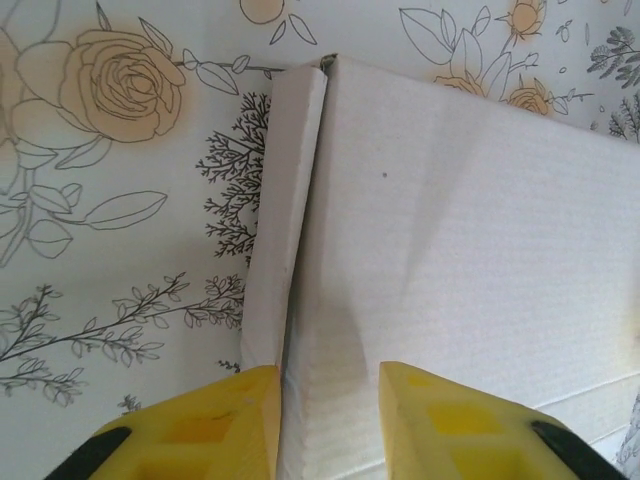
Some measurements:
**Question:** Could you estimate how far point 509,310 is from the camera?
**Answer:** 5.2 inches

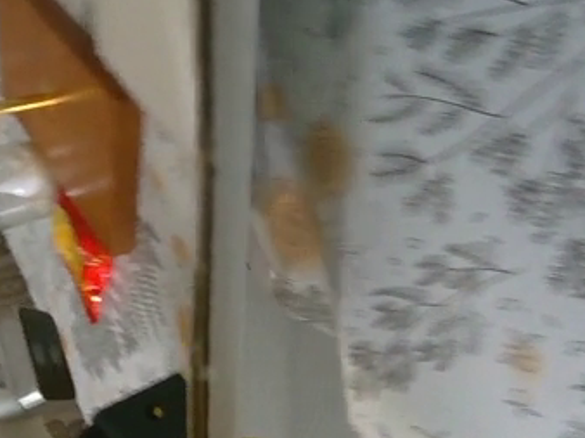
**Question:** Could you estimate how far point 172,54 is from the camera?
**Answer:** 12.8 inches

